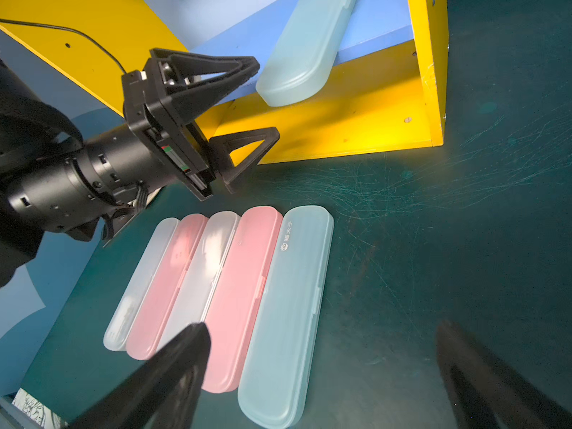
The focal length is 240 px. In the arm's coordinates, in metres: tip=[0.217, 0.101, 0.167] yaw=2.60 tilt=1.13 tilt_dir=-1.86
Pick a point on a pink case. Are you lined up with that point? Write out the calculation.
Pink case: at (231, 316)
Going straight down, the gripper lands at: (403, 362)
Offset right in the image ≈ -0.200 m
Offset up in the image ≈ 0.049 m
Image right, in the arm's axes = (cos(yaw), sin(yaw)) = (cos(2.60), sin(2.60)) = (-0.857, 0.516)
Image up, in the arm's axes = (-sin(yaw), cos(yaw)) = (-0.516, -0.857)
Move = offset right × image right + offset up × image up = -0.200 × (-0.857, 0.516) + 0.049 × (-0.516, -0.857) = (0.146, -0.145) m
Target = tip + move = (0.217, 0.101) + (0.146, -0.145) = (0.363, -0.044) m
Length of the move = √(0.146² + (-0.145)²) = 0.206 m
Lined up (within 0.02 m)? 0.206 ≥ 0.02, so no
